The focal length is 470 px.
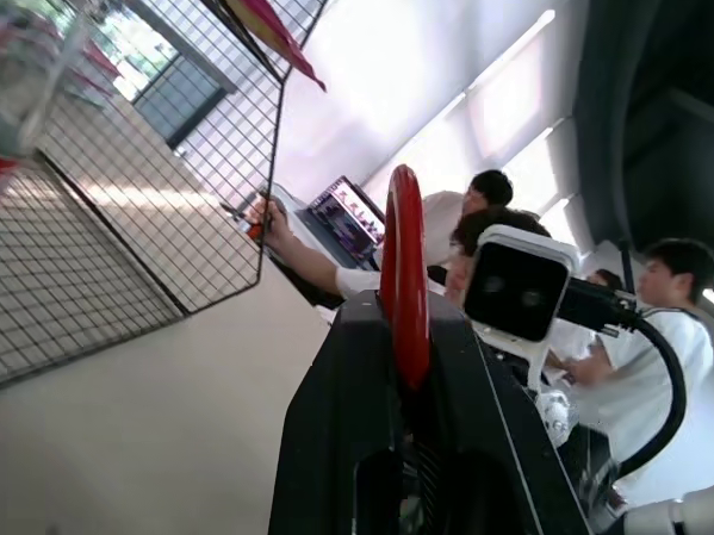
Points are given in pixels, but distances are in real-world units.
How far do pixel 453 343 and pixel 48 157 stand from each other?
17.85 inches

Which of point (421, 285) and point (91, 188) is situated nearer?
point (421, 285)

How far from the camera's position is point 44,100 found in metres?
0.17

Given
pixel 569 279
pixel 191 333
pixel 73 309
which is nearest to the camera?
pixel 569 279

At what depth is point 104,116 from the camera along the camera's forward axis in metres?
0.61

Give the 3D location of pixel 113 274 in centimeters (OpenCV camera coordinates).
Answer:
(-18.5, 0.5, 35.1)

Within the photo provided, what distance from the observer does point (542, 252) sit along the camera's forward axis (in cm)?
20.1

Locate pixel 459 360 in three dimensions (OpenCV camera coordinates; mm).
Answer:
(15, 13, 67)

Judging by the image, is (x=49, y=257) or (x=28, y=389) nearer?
(x=28, y=389)

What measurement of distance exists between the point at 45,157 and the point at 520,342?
41.5 cm

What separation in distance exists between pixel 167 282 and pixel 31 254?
124 mm

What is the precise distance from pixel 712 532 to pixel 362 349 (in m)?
0.31

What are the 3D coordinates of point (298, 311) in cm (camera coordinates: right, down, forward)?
(-8.0, 6.0, 63.6)

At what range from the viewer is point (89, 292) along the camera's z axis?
12.24 inches

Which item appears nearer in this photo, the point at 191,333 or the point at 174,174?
the point at 191,333

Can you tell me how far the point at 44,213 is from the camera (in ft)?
1.12

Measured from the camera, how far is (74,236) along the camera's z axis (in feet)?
1.14

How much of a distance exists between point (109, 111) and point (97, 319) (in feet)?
1.52

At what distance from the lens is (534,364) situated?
0.22 meters

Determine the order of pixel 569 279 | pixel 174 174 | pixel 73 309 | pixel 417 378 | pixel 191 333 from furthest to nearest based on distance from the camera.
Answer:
pixel 174 174
pixel 191 333
pixel 73 309
pixel 569 279
pixel 417 378

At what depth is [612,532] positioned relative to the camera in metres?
0.30

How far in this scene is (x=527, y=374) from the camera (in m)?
0.22

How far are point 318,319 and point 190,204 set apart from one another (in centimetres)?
24.1
